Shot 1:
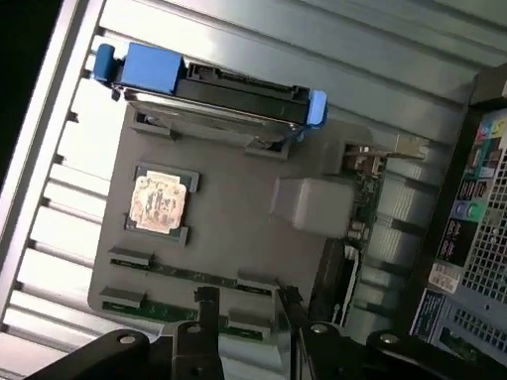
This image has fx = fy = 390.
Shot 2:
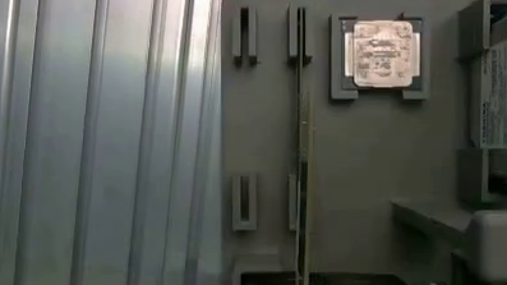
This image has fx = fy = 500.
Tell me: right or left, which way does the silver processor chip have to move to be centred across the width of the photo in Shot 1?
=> right
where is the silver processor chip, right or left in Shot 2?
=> right
